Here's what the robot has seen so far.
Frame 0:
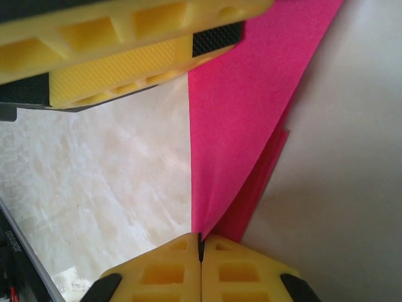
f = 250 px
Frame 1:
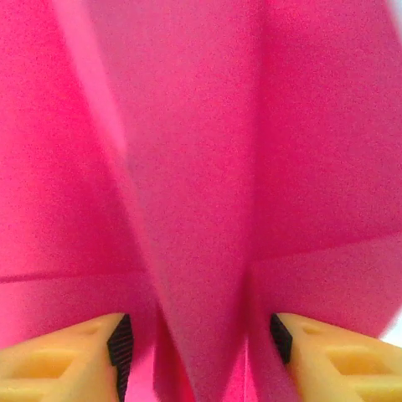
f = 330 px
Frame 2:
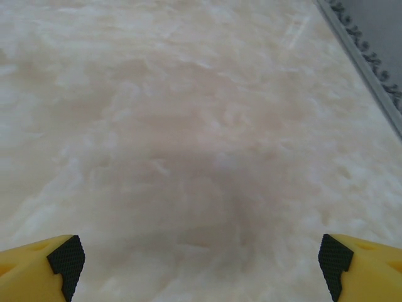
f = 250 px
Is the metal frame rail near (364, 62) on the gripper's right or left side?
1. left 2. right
2. right
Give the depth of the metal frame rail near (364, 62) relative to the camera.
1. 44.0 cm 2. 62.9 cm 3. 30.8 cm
3. 30.8 cm
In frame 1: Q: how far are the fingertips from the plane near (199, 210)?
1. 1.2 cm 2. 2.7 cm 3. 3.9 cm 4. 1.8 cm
3. 3.9 cm
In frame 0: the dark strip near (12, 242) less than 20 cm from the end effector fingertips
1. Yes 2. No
2. No
